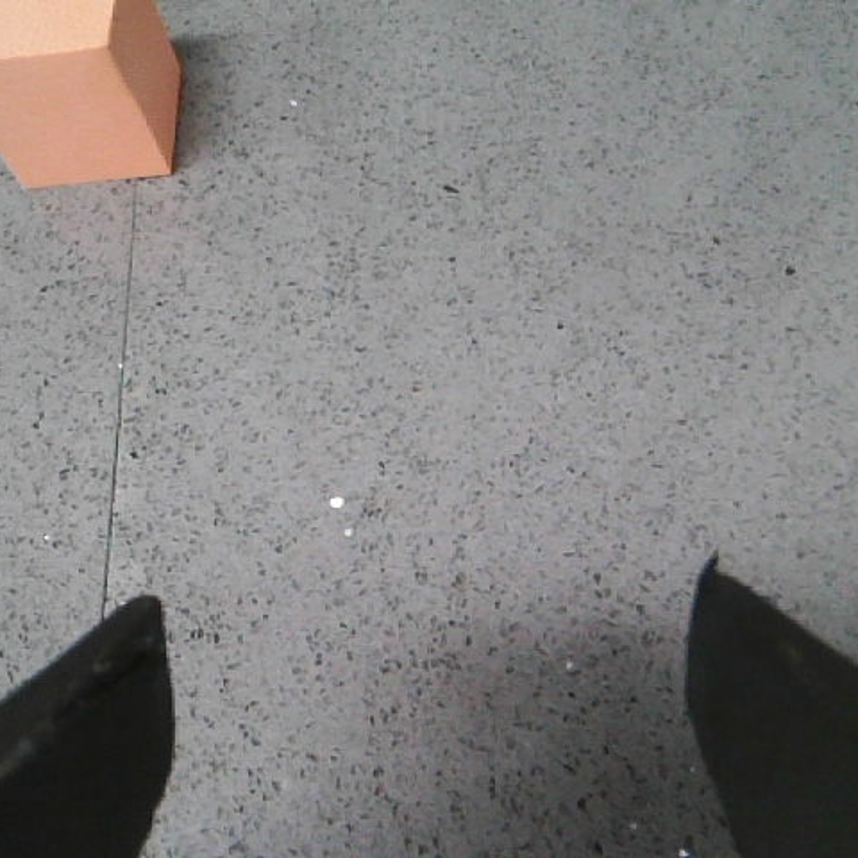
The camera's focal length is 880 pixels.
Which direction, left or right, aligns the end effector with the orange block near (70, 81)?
left
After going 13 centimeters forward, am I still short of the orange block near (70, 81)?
Yep.
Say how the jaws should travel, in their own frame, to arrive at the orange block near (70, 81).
Left 12.5 centimeters, up 6.9 centimeters, forward 23.3 centimeters.
